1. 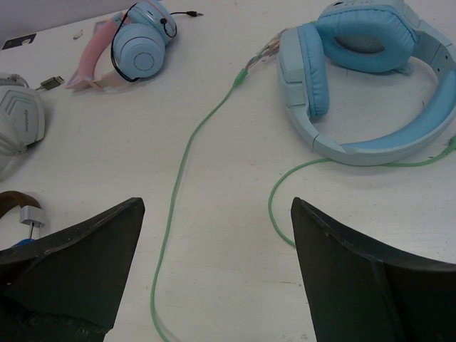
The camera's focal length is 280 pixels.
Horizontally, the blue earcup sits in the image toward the right.
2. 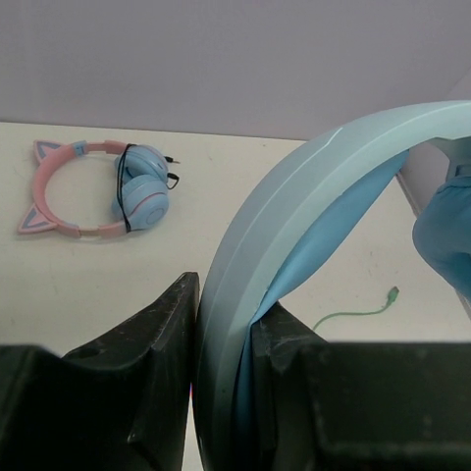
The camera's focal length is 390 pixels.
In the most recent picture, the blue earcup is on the left.
